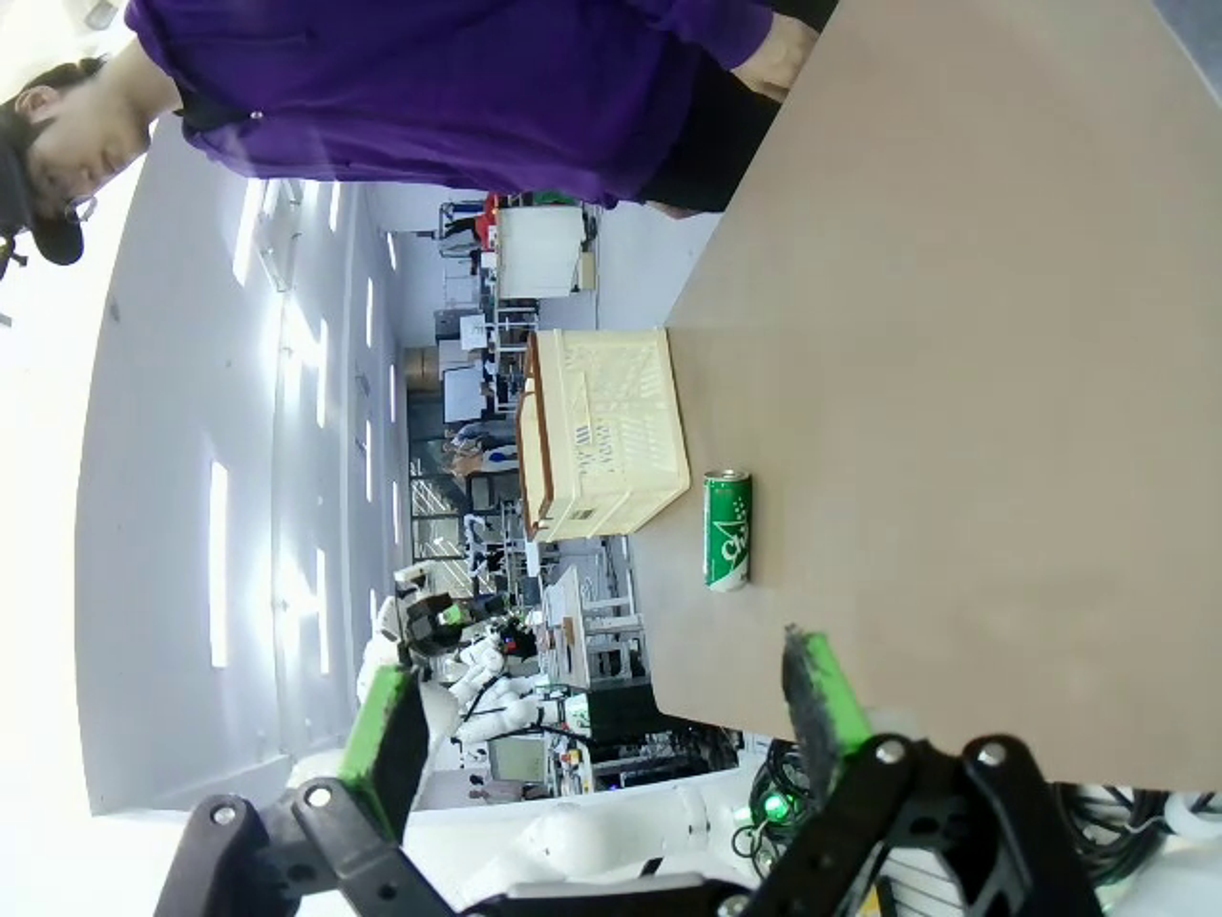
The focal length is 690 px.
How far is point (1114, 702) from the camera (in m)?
0.283
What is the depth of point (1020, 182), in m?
0.324
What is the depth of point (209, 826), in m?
0.090
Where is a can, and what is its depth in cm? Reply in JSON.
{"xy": [728, 528], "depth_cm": 77.2}
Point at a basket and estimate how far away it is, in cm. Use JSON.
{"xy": [611, 449], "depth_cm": 95.3}
